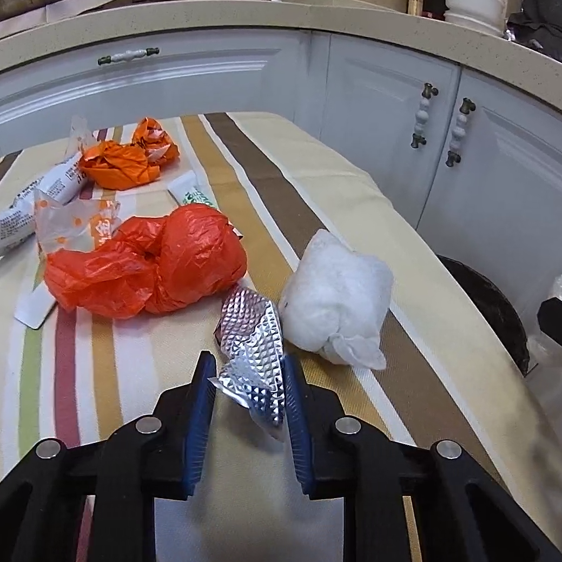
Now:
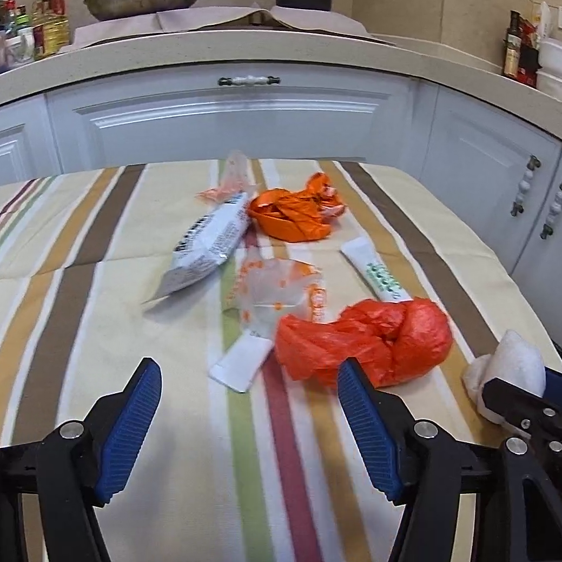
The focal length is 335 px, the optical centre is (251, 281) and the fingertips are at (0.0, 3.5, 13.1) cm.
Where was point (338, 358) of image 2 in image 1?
[77, 278]
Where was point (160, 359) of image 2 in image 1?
out of view
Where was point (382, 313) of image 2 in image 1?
[138, 227]
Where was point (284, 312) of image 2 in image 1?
[64, 244]
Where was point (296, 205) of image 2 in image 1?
[118, 152]
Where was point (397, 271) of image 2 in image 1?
[226, 198]
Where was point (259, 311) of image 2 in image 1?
[46, 249]
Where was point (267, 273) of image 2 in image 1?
[57, 212]
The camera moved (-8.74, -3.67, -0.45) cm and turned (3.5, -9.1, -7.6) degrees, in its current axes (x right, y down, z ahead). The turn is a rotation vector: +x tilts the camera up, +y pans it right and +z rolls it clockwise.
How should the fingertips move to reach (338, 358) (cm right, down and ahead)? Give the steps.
Match in image 1: (77, 278)
Lens distortion: too large to triangulate
Estimated depth: about 14.2 cm
Right of the camera: about 3.9 cm
Down from the camera: about 3.4 cm
Offset = (right, down, depth) - fingertips = (3.9, 3.4, 14.2) - (0.0, 3.5, 13.1) = (3.9, -0.1, 1.1) cm
Would the fingertips close on that exact spot? maybe
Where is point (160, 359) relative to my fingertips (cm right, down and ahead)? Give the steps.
Match in image 1: out of view, so can't triangulate
Estimated depth: about 18.4 cm
Right of the camera: about -5.2 cm
Down from the camera: about 4.5 cm
Offset = (right, down, depth) - fingertips = (-5.2, 4.5, 18.4) - (0.0, 3.5, 13.1) = (-5.2, 1.0, 5.3) cm
Would the fingertips close on that exact spot? no
